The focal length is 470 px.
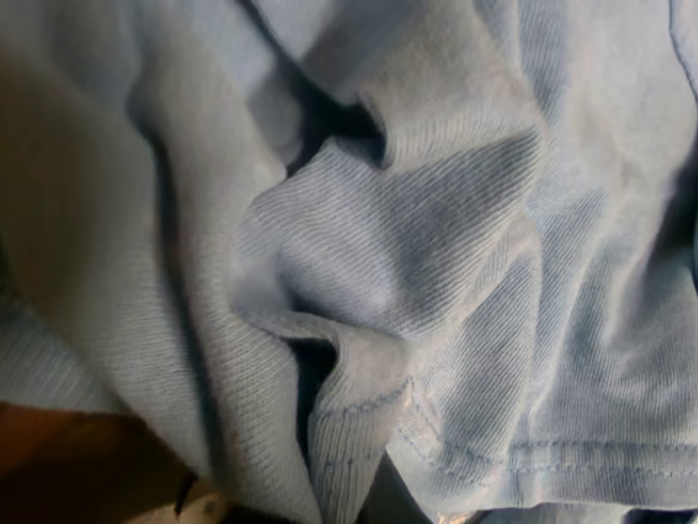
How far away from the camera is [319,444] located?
82 mm

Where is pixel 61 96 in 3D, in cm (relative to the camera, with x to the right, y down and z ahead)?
(-4.0, -2.3, 6.4)

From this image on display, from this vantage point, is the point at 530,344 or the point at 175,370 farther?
the point at 530,344

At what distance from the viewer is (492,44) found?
0.290ft

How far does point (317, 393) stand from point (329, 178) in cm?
3.8

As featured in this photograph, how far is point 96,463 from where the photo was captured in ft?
0.258

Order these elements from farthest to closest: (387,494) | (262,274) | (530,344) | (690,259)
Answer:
(690,259) > (530,344) > (262,274) > (387,494)

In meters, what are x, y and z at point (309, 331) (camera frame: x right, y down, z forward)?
(-0.007, 0.012, 0.080)

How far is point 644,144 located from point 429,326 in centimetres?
8.6

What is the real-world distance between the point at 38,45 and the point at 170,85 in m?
0.017

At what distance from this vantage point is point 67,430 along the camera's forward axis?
0.250 ft

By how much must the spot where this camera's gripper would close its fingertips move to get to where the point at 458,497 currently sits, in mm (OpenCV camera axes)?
(31, 22, 19)

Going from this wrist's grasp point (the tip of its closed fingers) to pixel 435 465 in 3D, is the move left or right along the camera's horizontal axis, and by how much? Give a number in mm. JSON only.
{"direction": "right", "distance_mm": 25}

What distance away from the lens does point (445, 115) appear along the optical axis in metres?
0.081

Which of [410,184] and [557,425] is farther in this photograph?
[557,425]

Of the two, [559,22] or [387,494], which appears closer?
[387,494]

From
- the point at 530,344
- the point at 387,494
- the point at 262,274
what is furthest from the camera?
the point at 530,344

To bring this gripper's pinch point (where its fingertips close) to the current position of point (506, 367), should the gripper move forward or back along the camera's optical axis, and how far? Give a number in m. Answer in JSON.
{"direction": "forward", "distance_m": 0.021}

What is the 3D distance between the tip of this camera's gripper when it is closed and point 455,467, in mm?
38

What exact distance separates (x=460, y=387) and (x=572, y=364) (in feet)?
0.143

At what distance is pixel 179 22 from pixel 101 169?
24 millimetres

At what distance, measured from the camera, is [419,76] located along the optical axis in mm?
77

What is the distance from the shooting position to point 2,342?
67 mm

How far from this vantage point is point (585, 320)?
0.443 feet

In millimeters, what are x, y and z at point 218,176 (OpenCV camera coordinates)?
(-21, -13, 74)

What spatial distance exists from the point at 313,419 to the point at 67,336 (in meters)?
0.042

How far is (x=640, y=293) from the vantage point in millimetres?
141
